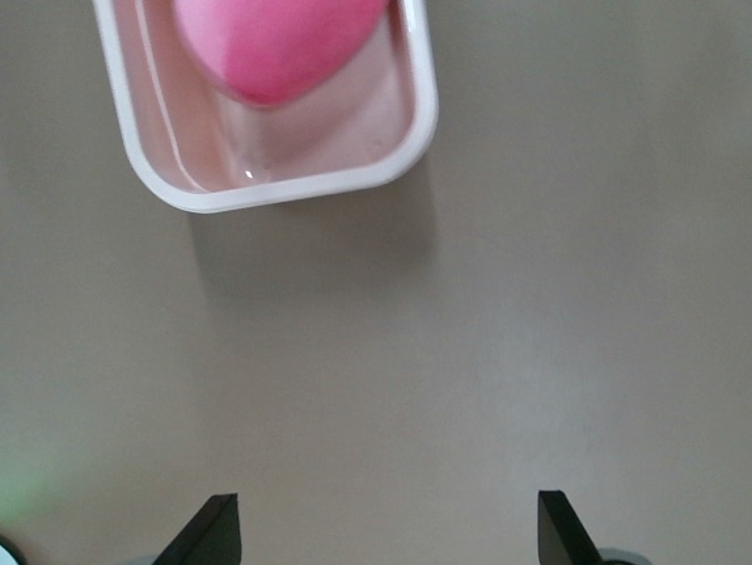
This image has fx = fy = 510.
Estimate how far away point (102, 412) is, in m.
0.553
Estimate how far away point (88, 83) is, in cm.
51.9
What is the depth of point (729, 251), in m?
0.501
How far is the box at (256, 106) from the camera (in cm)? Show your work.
Physical span ≈ 24.0 cm
Endpoints: (115, 106), (438, 106)
Span in the image = 438 − 115 = 323 px
Depth = focal length × physical span ÷ span in the image = 510 × 24.0 ÷ 323 = 37.9 cm
